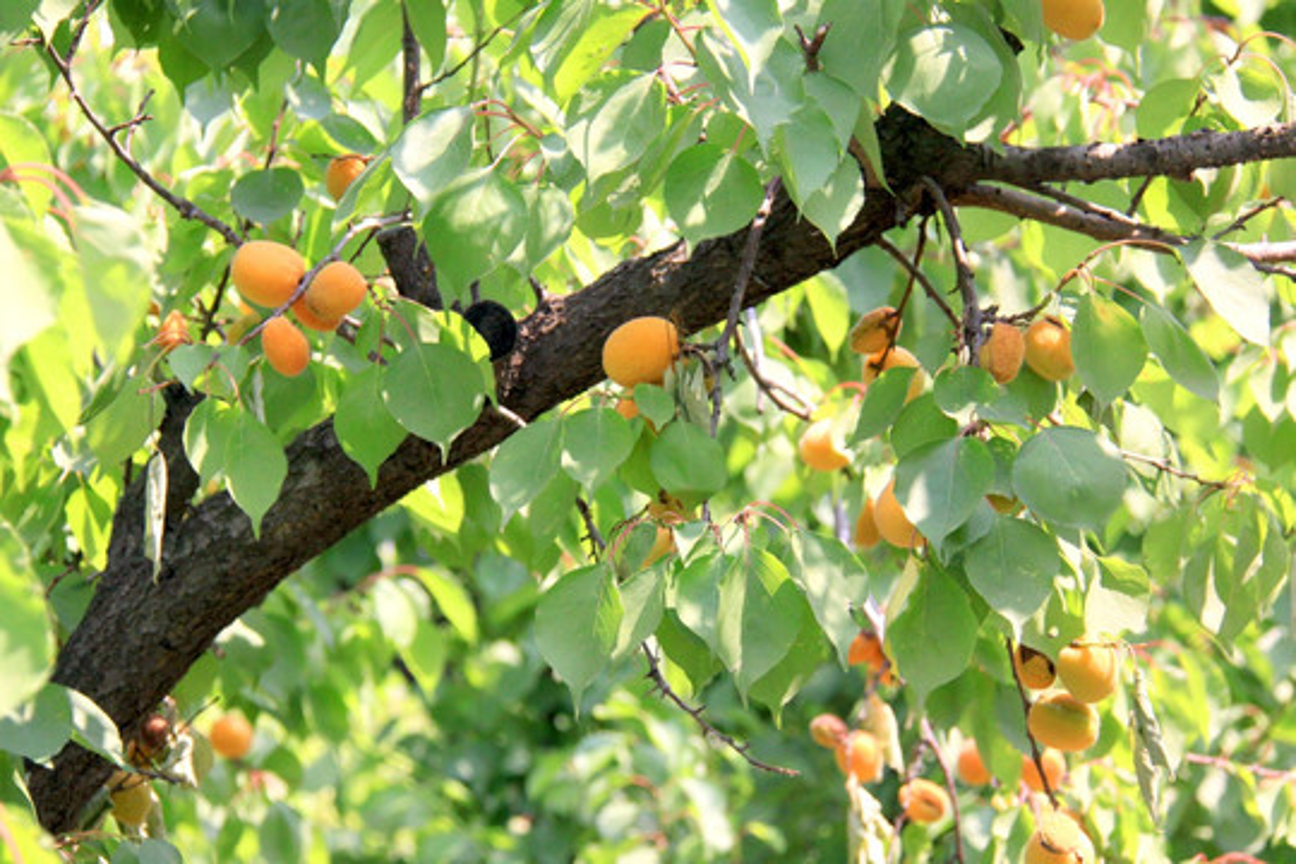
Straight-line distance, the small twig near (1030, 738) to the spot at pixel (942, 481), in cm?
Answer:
33.4 centimeters.
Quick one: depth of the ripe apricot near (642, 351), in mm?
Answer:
1319 millimeters.
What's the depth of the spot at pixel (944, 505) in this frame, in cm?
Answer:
124.0 centimeters.
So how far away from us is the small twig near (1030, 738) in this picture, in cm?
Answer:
152.6 centimeters.
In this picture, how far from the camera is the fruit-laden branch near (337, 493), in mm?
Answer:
1577 millimeters.
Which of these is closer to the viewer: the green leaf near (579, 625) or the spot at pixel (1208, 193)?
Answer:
The green leaf near (579, 625).
